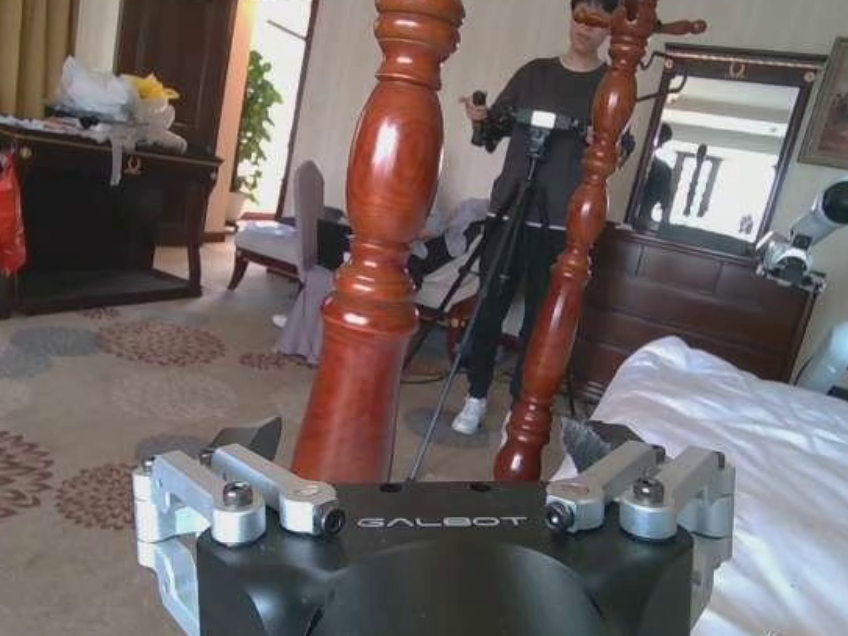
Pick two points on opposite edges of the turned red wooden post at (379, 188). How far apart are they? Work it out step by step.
Actual size ≈ 7.3 cm
Opposite edges: (348, 182), (432, 198)
Size in the image = √((432 - 348)² + (198 - 182)²) = 86 px
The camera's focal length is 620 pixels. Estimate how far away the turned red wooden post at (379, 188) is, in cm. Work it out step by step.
Distance from the camera = focal length × actual size / size in the image = 620 × 7.3 / 86 = 52.6 cm
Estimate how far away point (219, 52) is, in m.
4.719
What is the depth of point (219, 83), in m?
4.786
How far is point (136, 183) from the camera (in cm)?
309.9
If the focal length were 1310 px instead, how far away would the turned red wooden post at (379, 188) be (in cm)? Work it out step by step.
Distance from the camera = focal length × actual size / size in the image = 1310 × 7.3 / 86 = 111.2 cm
